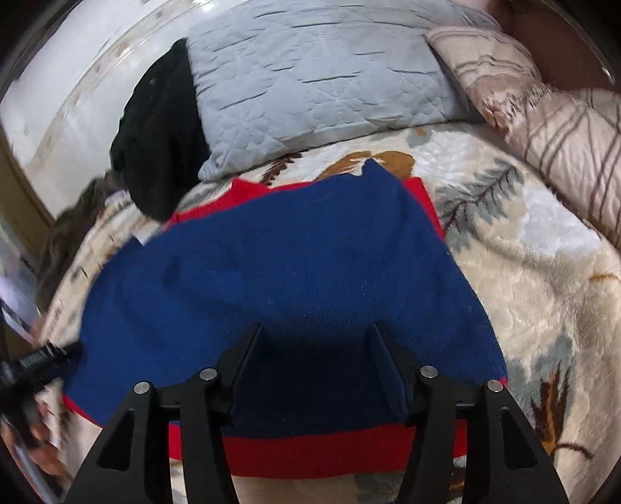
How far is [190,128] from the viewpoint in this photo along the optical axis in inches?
12.56

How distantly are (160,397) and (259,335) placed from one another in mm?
54

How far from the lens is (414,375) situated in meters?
0.073

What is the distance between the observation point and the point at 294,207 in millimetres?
184

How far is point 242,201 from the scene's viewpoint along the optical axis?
24.0cm

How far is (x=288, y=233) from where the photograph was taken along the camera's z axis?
0.166 metres

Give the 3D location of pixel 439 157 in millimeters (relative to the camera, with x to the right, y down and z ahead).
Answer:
(144, -125, 230)

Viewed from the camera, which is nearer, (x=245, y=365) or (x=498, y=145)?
(x=245, y=365)

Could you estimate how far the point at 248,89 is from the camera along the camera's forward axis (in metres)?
0.272

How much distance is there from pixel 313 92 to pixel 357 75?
71mm

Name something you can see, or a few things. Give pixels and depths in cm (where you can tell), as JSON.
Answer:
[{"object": "grey quilted pillow", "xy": [310, 78], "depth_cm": 26.5}, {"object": "white wall", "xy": [58, 97]}, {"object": "striped pillow", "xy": [562, 128]}]

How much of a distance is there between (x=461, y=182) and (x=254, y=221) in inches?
7.81

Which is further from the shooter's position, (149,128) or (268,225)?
(149,128)

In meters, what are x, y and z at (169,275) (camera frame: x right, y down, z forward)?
(-0.122, 0.009, 0.173)

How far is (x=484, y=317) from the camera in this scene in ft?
0.329

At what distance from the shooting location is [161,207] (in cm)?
33.2

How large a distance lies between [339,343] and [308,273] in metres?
0.047

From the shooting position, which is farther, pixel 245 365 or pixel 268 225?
pixel 268 225
